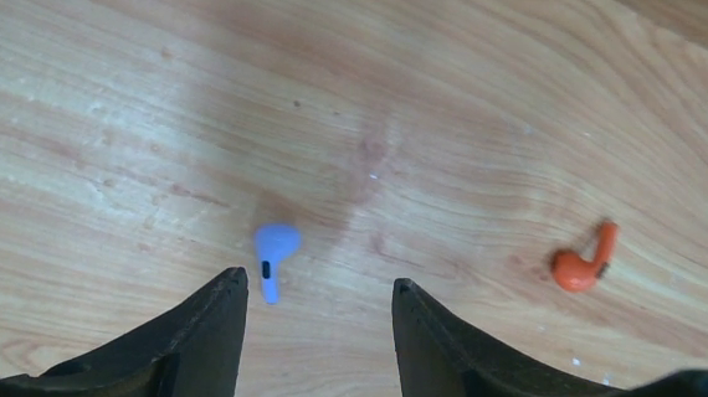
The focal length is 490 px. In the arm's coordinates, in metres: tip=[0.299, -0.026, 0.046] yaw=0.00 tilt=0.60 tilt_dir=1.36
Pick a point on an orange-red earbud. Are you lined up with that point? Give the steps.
Orange-red earbud: at (576, 273)
Going straight down, the gripper lands at: (304, 247)
Error right in the picture: about 0.109 m
Error up in the picture: about -0.011 m
Picture right, in the arm's axes = (cos(yaw), sin(yaw)) = (cos(0.00), sin(0.00)) = (1.000, 0.000)
Picture up, in the arm's axes = (-sin(yaw), cos(yaw)) = (0.000, 1.000)
Move = error right * picture right + error up * picture up = 0.109 * (1.000, 0.000) + (-0.011) * (0.000, 1.000) = (0.109, -0.011) m
Goal = tip + move = (0.299, -0.026) + (0.109, -0.011) = (0.408, -0.037) m
Length of the move = sqrt(0.109^2 + (-0.011)^2) = 0.110 m
Lined up (within 0.02 m)? 0.110 >= 0.02, so no
